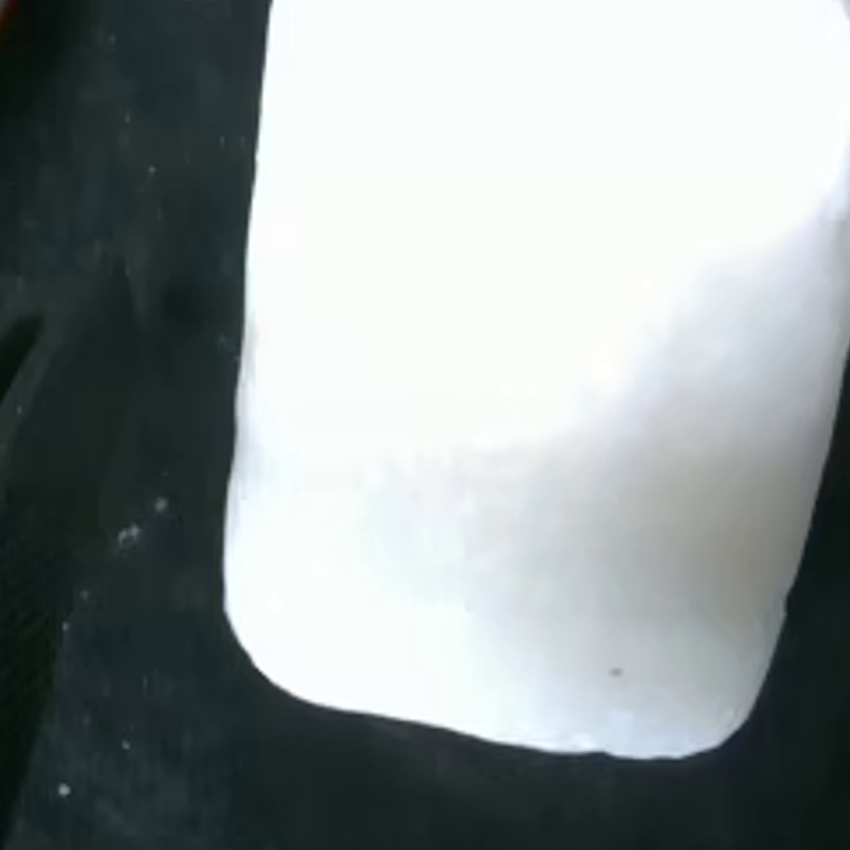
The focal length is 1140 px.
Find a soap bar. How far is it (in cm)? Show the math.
Location: (578, 148)
Endpoints: (247, 285), (839, 368)
Apparent span = √((839 − 247)² + (368 − 285)²) = 598 px
Actual span ≈ 5.6 cm
Distance from the camera = focal length × actual span ÷ apparent span = 1140 × 5.6 ÷ 598 = 10.7 cm
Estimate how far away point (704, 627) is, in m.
0.113
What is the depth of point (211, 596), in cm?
14.5
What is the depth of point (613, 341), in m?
0.104
